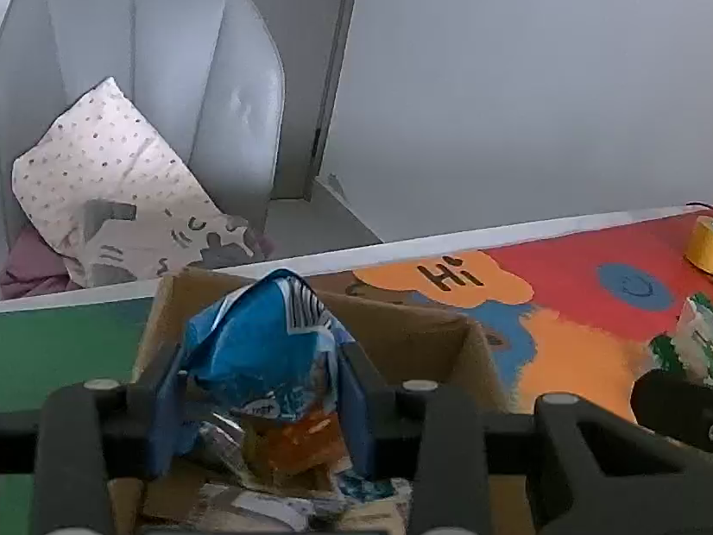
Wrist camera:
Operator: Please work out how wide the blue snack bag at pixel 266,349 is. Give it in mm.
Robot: My estimate is 34 mm.
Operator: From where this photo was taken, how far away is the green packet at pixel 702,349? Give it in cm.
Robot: Depth: 18.2 cm.
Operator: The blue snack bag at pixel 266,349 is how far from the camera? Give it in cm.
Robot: About 14.3 cm.
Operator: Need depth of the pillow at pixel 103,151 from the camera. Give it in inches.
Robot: Estimated at 37.7 in.
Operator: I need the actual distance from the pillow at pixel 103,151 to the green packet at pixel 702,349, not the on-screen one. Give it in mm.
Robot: They're about 881 mm apart.
